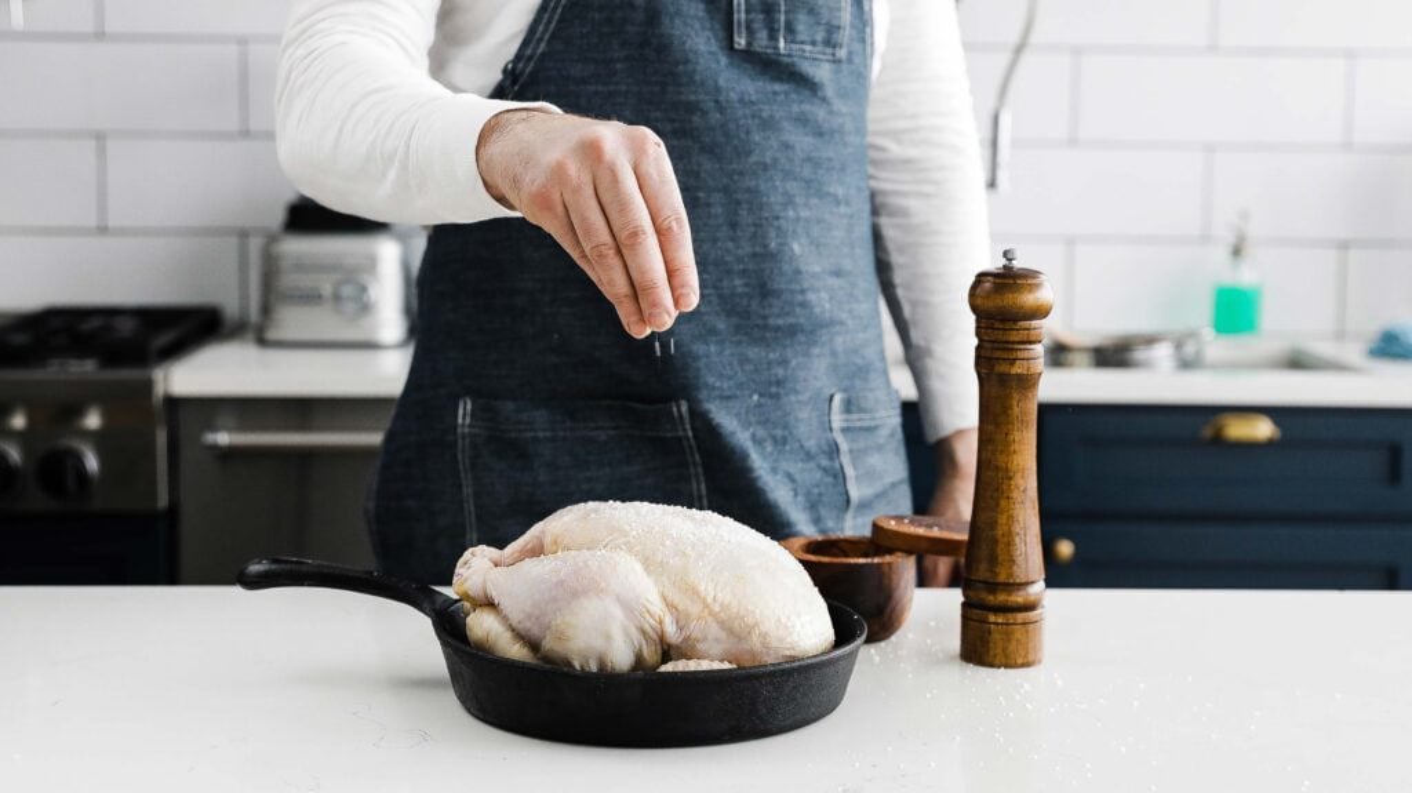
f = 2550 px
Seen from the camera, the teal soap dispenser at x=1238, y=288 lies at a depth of 3.49 m.
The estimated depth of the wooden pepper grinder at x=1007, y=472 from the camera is 1.66 m.
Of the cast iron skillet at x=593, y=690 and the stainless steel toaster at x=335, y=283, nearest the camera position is the cast iron skillet.
